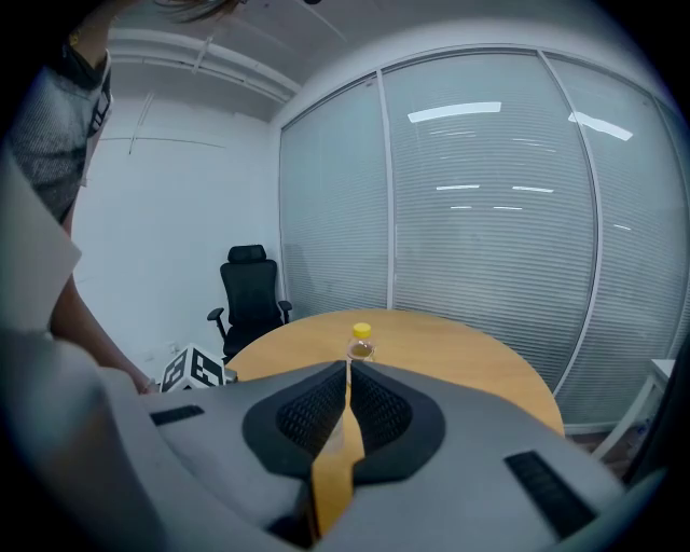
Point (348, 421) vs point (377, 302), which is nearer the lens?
Point (348, 421).

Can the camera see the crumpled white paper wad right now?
Nope.

